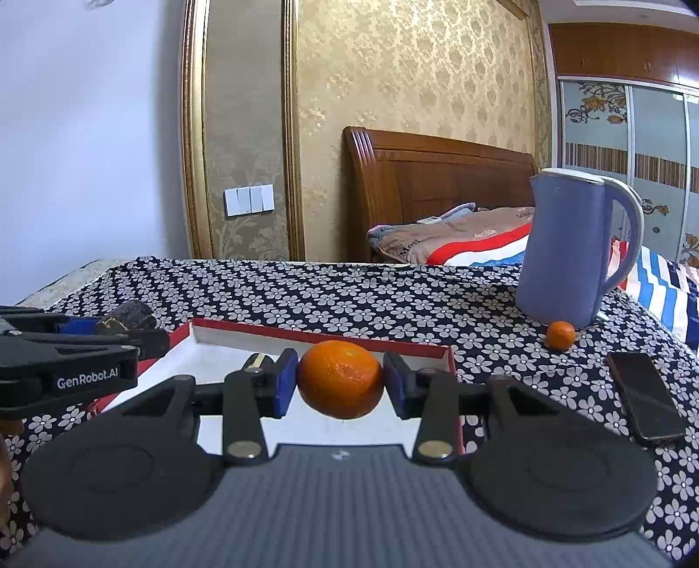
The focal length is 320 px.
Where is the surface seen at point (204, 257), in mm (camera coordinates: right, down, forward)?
(-453, -64, 1020)

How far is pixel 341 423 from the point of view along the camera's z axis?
277 millimetres

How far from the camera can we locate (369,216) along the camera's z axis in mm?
1256

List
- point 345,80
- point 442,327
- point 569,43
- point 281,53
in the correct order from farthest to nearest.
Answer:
point 569,43 → point 345,80 → point 281,53 → point 442,327

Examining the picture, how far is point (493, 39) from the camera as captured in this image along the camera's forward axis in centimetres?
166.2

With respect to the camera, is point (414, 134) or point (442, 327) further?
point (414, 134)

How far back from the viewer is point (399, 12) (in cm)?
121.6

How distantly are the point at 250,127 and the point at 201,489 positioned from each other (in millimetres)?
1139

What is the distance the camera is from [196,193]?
37.28 inches

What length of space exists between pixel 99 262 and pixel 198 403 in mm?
963

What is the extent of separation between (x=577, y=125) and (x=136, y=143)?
376.9cm

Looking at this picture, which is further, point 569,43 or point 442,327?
point 569,43

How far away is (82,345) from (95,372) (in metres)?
0.018

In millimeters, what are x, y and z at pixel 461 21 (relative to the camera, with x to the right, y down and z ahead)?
(756, -1589, 1456)

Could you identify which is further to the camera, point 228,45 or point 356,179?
point 356,179

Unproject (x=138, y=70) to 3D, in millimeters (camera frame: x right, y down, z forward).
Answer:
(-683, -696, 777)

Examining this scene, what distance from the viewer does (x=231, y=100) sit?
935 millimetres

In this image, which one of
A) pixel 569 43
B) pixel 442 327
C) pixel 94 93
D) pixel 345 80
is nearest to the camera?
pixel 442 327

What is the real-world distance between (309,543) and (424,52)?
1863 millimetres

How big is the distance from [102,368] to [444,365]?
1.012ft

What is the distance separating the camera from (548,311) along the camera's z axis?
0.425 meters

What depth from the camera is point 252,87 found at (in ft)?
3.142

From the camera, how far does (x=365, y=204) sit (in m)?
1.258
